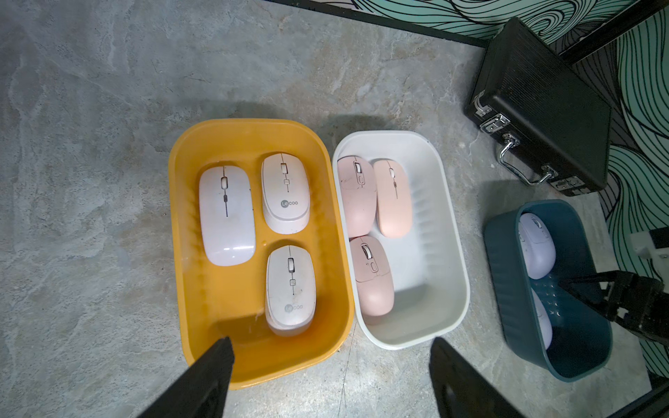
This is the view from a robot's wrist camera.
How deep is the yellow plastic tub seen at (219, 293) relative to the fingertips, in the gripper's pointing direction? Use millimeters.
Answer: 142 millimeters more.
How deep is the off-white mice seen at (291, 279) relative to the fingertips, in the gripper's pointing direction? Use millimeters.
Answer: 154 millimeters more.
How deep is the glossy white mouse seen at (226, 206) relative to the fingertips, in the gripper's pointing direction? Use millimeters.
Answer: 184 millimeters more.
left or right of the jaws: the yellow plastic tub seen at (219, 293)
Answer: I'd say left.
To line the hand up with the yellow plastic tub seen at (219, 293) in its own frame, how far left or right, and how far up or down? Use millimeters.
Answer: It's 129 millimeters left and 114 millimeters down.
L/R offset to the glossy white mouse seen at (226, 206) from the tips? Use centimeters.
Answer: Best guess: 12.0 centimeters left.
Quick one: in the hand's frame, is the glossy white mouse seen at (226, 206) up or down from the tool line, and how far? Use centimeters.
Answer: Move the gripper 2.9 centimeters down.
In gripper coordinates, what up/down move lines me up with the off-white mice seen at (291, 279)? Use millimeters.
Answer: You'd move 105 millimeters down.
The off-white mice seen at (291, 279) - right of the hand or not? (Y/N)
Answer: N.
